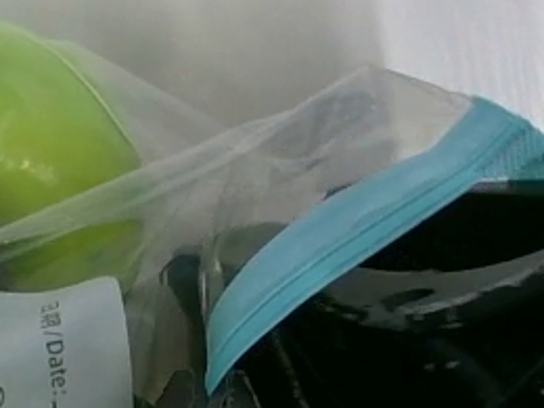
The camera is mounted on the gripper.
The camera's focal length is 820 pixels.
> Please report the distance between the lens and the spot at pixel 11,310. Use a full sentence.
Looking through the camera, the spot at pixel 11,310 is about 0.126 m away.
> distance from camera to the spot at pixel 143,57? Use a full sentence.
From the viewpoint of this photo, the spot at pixel 143,57 is 0.222 m away.
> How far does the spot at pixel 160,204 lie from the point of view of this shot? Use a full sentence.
The camera is separated from the spot at pixel 160,204 by 0.160 m.
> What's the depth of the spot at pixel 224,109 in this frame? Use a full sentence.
From the viewpoint of this photo, the spot at pixel 224,109 is 0.230 m away.
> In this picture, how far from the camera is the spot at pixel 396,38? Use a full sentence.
The spot at pixel 396,38 is at a depth of 0.246 m.
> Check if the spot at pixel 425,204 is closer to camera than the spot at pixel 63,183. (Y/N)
Y
